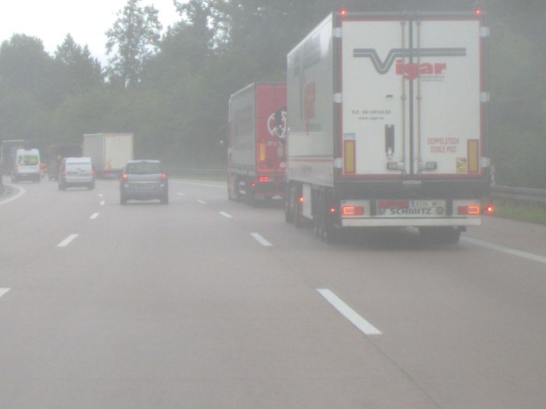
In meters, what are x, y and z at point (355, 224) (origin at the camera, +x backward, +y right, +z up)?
(-31.71, 1.34, -0.33)

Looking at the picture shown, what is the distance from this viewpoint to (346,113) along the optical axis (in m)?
31.7

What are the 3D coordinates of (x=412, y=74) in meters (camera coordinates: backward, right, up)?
(-31.62, 2.26, 2.08)

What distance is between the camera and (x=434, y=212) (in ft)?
104

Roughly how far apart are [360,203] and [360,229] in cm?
42

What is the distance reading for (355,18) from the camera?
31.5m

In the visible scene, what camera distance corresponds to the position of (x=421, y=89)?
3163 cm

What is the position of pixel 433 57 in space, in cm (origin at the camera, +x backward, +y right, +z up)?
(-3167, 261, 237)

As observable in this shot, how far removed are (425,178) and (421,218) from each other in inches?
25.8

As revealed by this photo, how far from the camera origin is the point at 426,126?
1250 inches

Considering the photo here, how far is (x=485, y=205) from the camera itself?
31.7m

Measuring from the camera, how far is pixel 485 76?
104ft

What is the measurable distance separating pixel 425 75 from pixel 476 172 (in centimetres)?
178

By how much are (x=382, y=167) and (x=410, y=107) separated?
3.52ft

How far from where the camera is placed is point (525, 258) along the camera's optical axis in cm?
3168

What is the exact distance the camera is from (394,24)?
1242 inches

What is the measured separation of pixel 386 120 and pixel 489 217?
2.30 m

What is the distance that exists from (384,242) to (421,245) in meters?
0.60
